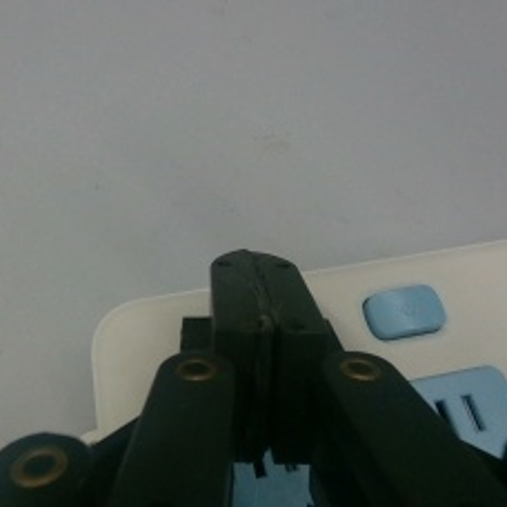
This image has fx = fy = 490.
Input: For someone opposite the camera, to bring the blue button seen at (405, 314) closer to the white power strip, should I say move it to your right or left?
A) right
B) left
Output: B)
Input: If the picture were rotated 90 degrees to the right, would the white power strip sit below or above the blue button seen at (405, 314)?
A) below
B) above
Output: A)
